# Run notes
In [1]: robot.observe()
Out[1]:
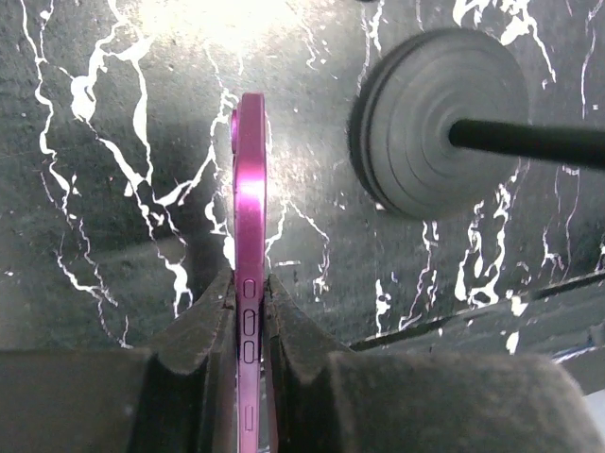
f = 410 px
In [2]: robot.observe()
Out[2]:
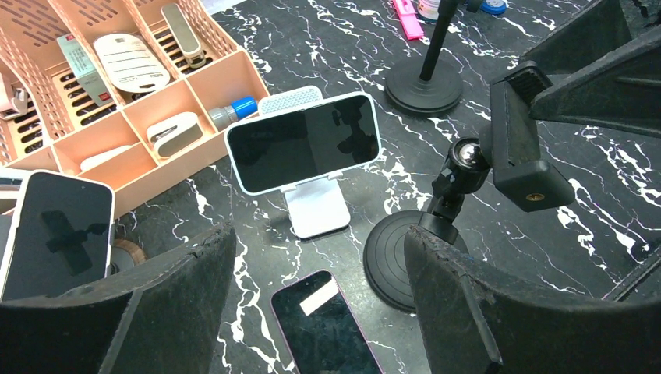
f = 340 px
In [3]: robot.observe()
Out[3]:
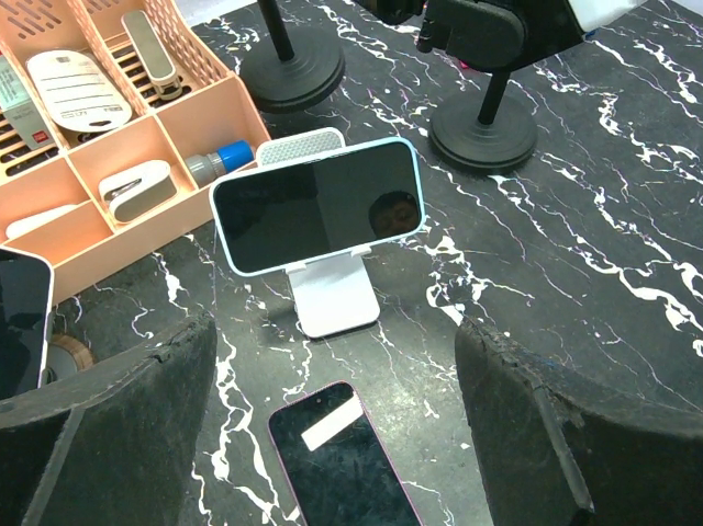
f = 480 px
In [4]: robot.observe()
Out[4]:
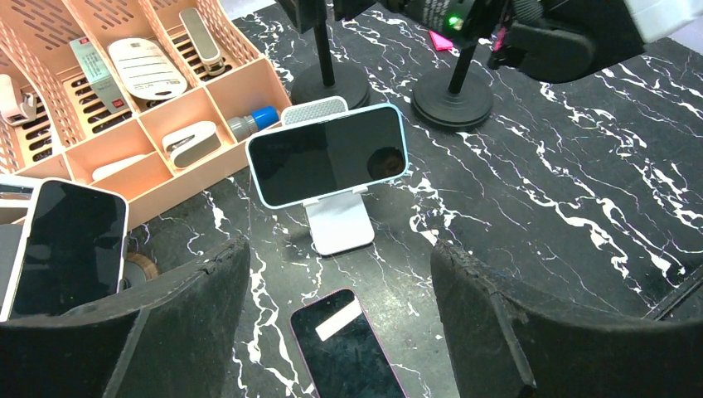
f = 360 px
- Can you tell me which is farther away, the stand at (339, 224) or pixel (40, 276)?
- The stand at (339, 224) is the more distant one.
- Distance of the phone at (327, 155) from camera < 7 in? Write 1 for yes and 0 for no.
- 0
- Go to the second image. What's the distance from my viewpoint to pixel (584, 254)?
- I'd estimate 14.2 in.
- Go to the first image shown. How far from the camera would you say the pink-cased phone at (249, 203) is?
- It's about 4.1 in away.
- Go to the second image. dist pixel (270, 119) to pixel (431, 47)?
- About 9.6 in.
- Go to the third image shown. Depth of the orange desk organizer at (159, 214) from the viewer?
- Close to 16.3 in.
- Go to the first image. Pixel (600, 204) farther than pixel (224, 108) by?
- About 4.7 in further away.
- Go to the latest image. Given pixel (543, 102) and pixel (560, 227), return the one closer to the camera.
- It looks like pixel (560, 227) is nearer.
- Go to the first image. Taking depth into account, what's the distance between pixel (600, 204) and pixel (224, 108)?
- Roughly 11.6 in.
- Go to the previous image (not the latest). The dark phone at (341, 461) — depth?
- 13.3 in.
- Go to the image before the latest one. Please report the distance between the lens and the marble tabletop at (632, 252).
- Close to 16.9 in.
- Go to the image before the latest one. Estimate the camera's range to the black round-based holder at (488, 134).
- Roughly 19.1 in from the viewpoint.
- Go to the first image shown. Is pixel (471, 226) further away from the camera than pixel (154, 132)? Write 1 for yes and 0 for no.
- 1
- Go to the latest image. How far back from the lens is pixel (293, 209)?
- Close to 16.7 in.
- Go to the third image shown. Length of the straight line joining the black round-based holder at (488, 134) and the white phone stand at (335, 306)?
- Somewhere around 9.6 in.
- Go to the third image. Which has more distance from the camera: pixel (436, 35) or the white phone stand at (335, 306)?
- I think the white phone stand at (335, 306).
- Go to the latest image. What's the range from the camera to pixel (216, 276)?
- It's 4.3 in away.
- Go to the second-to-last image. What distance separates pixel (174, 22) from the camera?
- 19.2 in.
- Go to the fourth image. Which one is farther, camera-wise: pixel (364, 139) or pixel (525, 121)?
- The more distant is pixel (525, 121).
